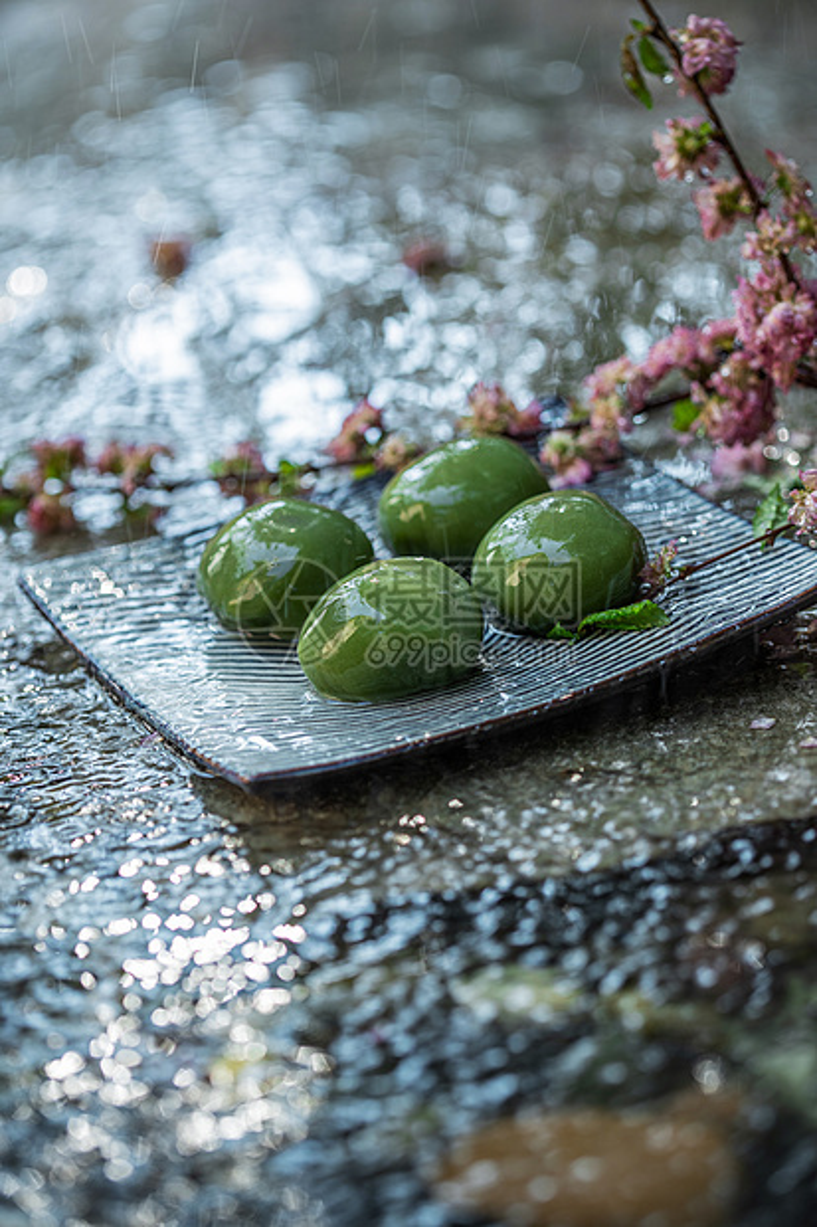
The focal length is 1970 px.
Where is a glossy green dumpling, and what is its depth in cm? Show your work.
Pixel: (392, 632)
Opposite edges: (299, 660), (479, 604)
Size in the image = √((479 − 299)² + (660 − 604)²) = 189 px
True size ≈ 5.8 cm
Depth = focal length × true size ÷ size in the image = 1970 × 5.8 ÷ 189 = 60.5 cm
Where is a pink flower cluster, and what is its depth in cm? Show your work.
Pixel: (707, 54)
Opposite edges: (705, 18), (711, 94)
Size in the image = √((711 − 705)² + (94 − 18)²) = 76 px
True size ≈ 2.6 cm
Depth = focal length × true size ÷ size in the image = 1970 × 2.6 ÷ 76 = 67.4 cm
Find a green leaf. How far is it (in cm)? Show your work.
Pixel: (626, 618)
Opposite edges: (580, 624), (665, 614)
Size in the image = √((665 − 580)² + (624 − 614)²) = 86 px
True size ≈ 2.7 cm
Depth = focal length × true size ÷ size in the image = 1970 × 2.7 ÷ 86 = 61.8 cm
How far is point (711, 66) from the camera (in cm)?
67.1
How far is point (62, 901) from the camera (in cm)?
55.1
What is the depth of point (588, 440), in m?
0.73
